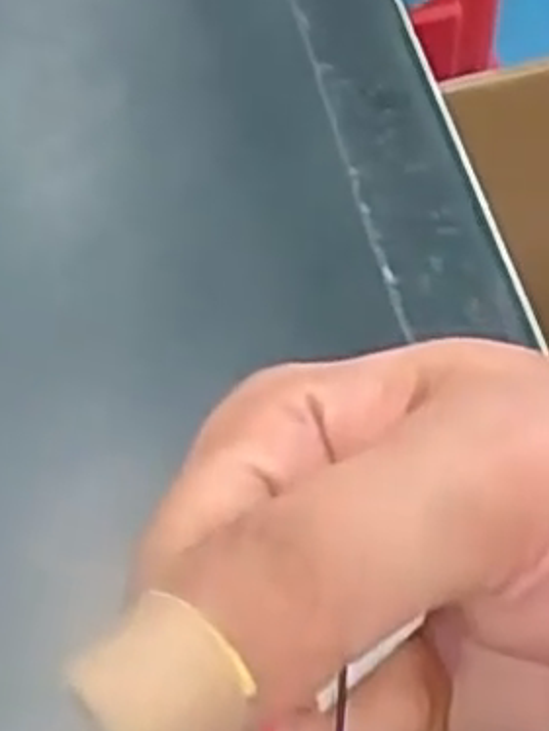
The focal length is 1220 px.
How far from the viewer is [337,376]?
0.594 ft

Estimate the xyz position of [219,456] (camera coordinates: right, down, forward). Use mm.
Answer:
(-8, 13, 172)

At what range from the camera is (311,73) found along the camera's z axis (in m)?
0.309

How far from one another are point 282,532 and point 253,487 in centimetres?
1.6

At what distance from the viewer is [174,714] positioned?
141 mm

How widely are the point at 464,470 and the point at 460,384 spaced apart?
0.75 inches

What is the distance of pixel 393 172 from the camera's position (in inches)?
11.64

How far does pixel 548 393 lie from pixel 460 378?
0.47 inches

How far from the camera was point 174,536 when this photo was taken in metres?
0.162

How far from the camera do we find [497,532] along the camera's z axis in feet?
0.518

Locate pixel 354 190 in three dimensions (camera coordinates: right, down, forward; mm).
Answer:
(19, -42, 292)

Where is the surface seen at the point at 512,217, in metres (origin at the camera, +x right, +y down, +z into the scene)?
(0.163, -0.102, 0.851)

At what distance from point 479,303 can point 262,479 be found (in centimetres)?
12.0

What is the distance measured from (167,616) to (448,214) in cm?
16.6

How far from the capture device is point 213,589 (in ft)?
0.488

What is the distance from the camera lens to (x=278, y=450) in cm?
17.3

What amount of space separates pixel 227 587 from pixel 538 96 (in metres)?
0.638

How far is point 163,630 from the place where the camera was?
0.474 feet
